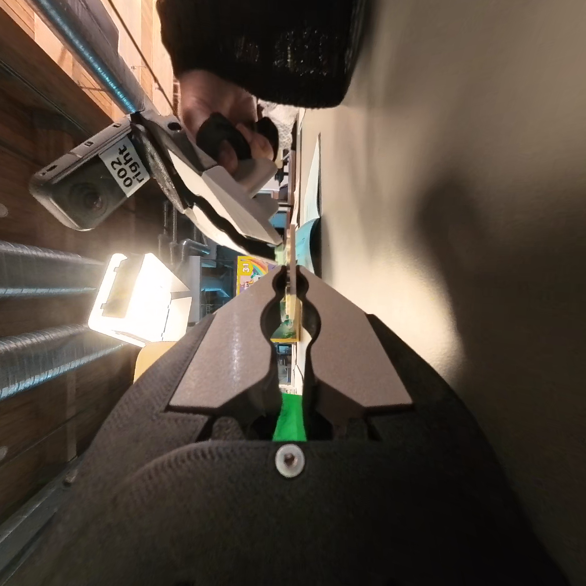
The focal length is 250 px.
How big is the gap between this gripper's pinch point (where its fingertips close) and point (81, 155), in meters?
0.183

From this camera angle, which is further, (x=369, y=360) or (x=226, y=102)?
(x=226, y=102)

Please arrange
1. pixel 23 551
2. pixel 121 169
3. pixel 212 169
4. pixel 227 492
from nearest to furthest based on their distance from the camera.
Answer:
1. pixel 227 492
2. pixel 212 169
3. pixel 121 169
4. pixel 23 551

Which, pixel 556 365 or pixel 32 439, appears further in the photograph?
pixel 32 439

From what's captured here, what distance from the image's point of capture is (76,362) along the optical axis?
7.997ft

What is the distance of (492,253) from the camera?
6.6 centimetres

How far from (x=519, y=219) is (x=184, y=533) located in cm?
9.4

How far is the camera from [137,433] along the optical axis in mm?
58

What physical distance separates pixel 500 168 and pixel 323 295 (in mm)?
68

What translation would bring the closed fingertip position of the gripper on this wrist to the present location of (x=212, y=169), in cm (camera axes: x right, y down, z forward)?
(-5.2, -6.4, 0.5)

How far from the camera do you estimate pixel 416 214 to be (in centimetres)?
10.2

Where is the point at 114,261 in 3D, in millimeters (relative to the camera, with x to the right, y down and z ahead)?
(-466, -82, 641)

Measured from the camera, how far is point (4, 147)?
2393mm

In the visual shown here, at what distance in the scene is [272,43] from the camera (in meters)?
0.175

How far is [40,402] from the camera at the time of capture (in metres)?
2.702

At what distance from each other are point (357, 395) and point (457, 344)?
3.8cm

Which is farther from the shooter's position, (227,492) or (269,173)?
(269,173)

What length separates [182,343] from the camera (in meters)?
0.082

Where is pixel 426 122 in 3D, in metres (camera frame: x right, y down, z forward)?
(0.052, -0.067, 0.096)

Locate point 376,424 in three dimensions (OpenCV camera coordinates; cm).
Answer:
(2.1, 3.2, 6.0)

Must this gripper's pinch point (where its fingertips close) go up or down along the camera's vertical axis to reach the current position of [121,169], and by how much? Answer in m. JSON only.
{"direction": "up", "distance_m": 0.087}

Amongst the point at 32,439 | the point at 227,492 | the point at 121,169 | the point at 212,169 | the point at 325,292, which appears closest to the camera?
the point at 227,492

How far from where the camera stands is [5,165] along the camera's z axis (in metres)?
2.395

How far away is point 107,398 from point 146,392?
15.267 feet

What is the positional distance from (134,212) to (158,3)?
4749 mm

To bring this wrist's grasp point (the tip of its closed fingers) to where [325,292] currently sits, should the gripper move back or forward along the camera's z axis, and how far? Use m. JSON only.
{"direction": "back", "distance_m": 0.043}

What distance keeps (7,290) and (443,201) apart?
288.7cm
